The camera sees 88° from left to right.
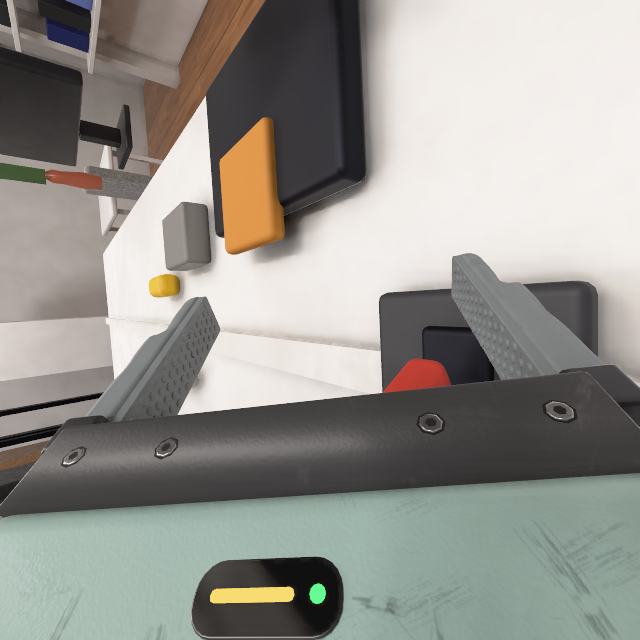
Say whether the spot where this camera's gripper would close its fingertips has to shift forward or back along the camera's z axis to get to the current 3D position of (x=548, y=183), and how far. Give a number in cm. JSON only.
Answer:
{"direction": "forward", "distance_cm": 3.8}

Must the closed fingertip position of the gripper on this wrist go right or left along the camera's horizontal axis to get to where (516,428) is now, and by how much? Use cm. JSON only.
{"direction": "right", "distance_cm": 2.9}

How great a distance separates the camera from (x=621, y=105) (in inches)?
6.45

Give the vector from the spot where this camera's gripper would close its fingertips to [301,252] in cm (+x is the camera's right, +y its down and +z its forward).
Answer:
(-2.5, -6.9, 23.7)

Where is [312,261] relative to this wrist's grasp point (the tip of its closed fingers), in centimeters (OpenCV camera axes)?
(-1.2, -5.5, 22.2)

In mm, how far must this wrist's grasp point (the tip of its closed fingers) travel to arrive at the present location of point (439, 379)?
84

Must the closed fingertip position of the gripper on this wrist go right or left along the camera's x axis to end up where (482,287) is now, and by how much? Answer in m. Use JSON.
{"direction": "right", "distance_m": 0.053}

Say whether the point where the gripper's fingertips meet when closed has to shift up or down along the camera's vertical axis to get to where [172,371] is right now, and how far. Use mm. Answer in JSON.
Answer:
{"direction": "down", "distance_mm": 30}

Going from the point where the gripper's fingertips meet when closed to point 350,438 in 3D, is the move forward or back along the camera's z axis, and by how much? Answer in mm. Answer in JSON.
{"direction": "back", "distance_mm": 94}

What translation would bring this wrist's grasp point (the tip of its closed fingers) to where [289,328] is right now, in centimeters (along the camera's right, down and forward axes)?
(-4.2, 2.2, 27.1)

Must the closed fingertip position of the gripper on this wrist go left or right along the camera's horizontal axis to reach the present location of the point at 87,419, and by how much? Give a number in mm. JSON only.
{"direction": "left", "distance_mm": 67}

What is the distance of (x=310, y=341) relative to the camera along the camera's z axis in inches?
14.79

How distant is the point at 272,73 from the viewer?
0.345 metres

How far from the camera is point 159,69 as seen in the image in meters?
3.138

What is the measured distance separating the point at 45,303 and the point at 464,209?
16.245 ft

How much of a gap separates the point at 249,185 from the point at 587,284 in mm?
333

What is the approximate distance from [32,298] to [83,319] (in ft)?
4.508

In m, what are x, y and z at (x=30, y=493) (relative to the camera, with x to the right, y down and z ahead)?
(-0.054, 0.033, 0.062)

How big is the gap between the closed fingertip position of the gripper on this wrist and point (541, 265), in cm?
13.8

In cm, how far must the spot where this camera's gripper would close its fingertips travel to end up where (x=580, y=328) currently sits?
12.9
